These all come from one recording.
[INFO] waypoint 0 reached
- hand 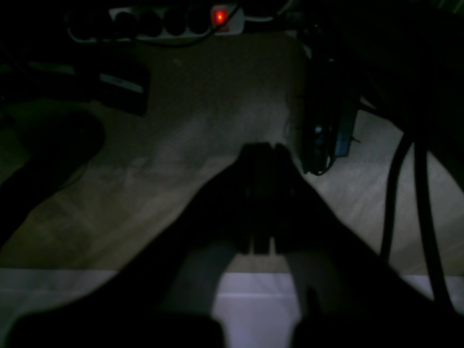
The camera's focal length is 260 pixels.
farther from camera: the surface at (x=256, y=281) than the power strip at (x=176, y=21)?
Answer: Yes
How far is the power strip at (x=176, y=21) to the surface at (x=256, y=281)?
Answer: Around 0.880m
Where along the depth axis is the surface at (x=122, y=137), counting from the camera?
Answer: Around 0.740m
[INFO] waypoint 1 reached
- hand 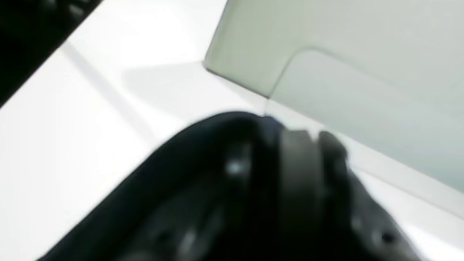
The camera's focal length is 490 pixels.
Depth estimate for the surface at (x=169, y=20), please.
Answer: Around 0.789m
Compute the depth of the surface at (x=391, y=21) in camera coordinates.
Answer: Around 0.602m
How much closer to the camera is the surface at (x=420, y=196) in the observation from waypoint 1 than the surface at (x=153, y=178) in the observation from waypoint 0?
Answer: 0.143m
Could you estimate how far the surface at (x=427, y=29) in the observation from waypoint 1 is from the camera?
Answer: Around 0.595m
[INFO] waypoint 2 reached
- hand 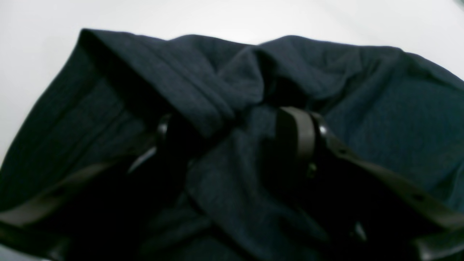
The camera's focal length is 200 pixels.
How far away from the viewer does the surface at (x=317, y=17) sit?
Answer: Around 0.184m
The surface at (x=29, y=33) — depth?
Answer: Around 0.119m
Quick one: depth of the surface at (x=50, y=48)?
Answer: Around 0.119m
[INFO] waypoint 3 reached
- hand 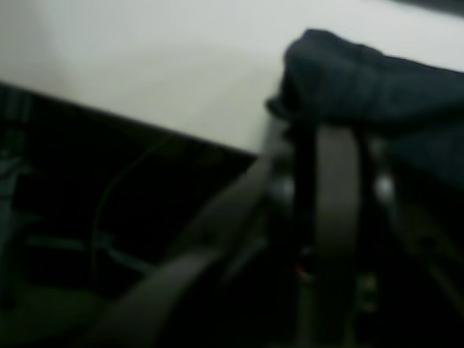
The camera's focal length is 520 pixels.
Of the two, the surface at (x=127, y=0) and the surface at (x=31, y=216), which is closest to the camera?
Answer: The surface at (x=127, y=0)
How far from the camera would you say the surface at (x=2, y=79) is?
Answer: Around 0.190m
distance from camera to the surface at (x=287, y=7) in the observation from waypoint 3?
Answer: Around 0.174m
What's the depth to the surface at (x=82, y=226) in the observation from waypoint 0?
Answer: Around 1.001m
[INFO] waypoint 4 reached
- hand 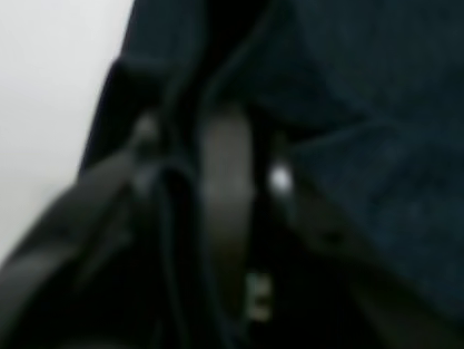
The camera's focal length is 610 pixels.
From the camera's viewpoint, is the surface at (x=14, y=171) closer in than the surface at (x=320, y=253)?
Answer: No
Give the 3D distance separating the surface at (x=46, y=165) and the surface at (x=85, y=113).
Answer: Around 0.019m
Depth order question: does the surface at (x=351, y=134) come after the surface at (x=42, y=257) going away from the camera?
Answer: Yes
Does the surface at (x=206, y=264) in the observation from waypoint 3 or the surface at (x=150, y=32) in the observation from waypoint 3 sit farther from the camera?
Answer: The surface at (x=150, y=32) in the observation from waypoint 3
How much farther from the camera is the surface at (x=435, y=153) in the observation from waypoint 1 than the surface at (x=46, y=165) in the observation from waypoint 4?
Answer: 0.523m
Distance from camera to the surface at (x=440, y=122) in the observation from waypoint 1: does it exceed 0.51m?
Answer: Yes
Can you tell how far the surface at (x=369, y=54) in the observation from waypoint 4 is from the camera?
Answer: Around 0.168m
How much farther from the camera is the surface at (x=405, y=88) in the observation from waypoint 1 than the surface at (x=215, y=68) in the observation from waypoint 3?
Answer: 0.471m
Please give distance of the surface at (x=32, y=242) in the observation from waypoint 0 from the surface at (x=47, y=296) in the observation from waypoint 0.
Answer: Around 0.223m
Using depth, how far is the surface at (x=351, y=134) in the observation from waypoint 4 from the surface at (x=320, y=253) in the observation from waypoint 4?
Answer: Around 0.086m
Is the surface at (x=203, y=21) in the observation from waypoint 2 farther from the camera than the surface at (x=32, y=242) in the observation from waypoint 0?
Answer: No
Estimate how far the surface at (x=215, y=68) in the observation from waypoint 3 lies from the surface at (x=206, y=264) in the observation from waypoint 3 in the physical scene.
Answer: Around 0.110m
